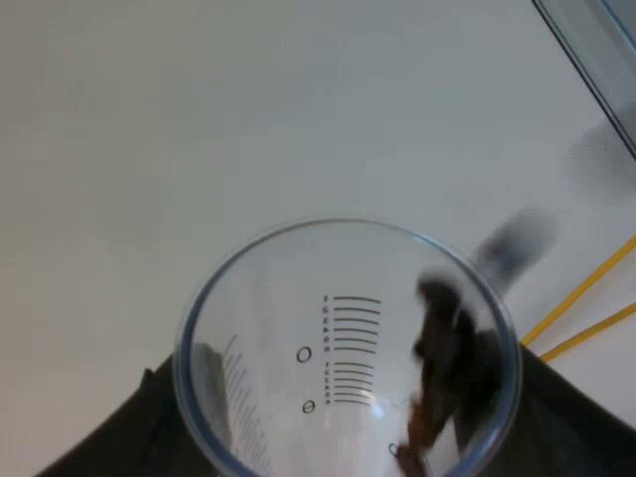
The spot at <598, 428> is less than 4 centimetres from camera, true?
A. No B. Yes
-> A
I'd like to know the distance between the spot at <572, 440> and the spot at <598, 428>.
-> 0.6 centimetres.
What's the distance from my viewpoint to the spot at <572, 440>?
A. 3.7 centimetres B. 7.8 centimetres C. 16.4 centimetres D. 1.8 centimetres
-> B
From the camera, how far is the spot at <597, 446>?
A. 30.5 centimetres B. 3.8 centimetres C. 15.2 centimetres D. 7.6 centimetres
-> D
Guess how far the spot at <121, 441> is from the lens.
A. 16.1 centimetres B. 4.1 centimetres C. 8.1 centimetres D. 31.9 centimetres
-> C
